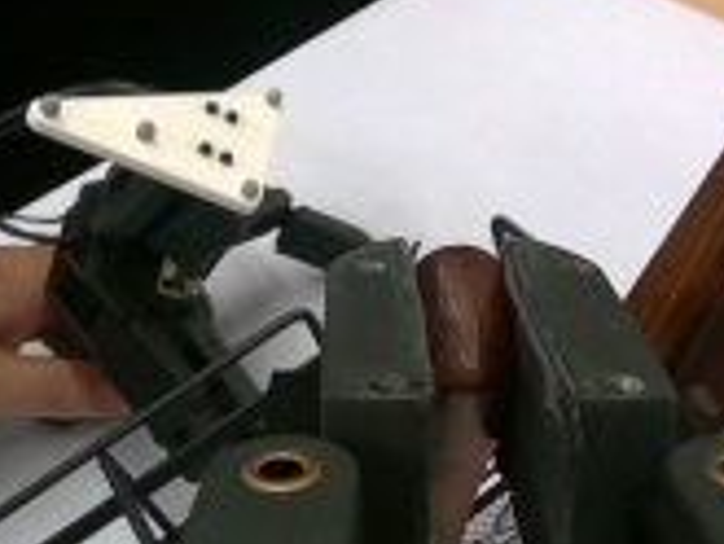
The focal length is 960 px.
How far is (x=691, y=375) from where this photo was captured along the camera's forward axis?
0.494 feet

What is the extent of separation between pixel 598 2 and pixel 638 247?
181 millimetres

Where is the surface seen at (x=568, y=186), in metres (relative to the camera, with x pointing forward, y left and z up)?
(0.420, -0.091, 0.038)

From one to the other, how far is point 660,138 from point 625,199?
1.64 inches

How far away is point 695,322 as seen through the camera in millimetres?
150

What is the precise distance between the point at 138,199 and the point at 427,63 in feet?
0.81

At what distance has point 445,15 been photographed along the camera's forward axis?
0.54m

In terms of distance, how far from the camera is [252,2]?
1.15m

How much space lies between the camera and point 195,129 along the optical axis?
0.990 ft

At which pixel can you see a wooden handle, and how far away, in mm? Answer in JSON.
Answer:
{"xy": [458, 313], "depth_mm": 99}

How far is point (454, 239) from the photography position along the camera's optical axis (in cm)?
41.7

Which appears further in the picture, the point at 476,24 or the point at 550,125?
the point at 476,24

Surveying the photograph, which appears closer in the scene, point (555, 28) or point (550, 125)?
point (550, 125)

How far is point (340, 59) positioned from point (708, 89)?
20.1cm

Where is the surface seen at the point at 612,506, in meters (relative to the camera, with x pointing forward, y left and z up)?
(0.078, -0.021, -0.019)

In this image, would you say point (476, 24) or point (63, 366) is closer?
point (63, 366)

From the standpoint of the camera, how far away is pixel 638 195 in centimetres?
40.6

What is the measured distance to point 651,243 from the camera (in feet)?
1.27
